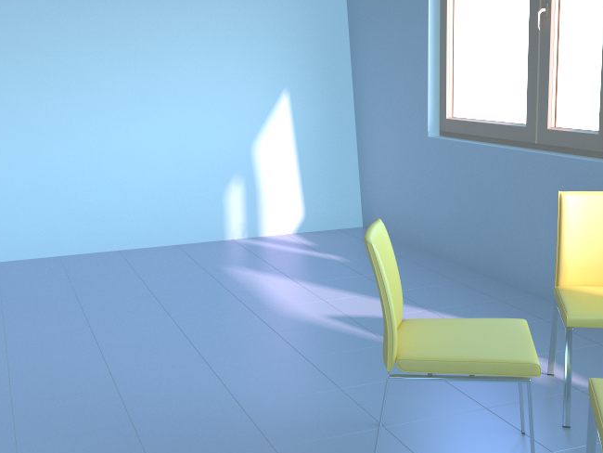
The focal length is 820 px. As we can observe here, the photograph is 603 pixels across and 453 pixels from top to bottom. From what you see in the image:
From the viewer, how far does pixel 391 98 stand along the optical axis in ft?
17.5

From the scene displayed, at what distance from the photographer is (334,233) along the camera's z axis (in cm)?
575

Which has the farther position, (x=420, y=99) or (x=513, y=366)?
(x=420, y=99)

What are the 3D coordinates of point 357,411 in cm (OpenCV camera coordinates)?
(19, 64, 287)

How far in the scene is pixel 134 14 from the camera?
17.3 feet

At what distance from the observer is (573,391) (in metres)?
3.01

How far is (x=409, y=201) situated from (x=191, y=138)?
1.49 meters

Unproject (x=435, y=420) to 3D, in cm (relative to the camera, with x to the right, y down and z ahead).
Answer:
(45, 65, 279)

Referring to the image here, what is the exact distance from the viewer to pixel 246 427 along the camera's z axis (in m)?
2.76

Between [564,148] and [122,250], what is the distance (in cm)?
287

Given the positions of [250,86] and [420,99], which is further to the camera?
[250,86]

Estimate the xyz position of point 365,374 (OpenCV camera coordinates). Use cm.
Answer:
(24, 57, 320)

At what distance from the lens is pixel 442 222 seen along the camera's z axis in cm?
492

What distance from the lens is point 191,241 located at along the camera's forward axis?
555cm

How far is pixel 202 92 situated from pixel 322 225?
49.3 inches

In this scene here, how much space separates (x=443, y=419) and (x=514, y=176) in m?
1.78

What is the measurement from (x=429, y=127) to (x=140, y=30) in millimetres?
1962

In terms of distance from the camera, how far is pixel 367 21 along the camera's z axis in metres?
5.54

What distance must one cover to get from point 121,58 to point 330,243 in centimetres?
182

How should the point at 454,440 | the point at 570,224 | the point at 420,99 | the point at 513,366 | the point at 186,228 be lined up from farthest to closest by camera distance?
1. the point at 186,228
2. the point at 420,99
3. the point at 570,224
4. the point at 454,440
5. the point at 513,366

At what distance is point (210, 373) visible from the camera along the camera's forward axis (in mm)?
3235

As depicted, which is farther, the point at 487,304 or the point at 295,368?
the point at 487,304

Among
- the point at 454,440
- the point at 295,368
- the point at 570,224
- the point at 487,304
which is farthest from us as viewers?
the point at 487,304
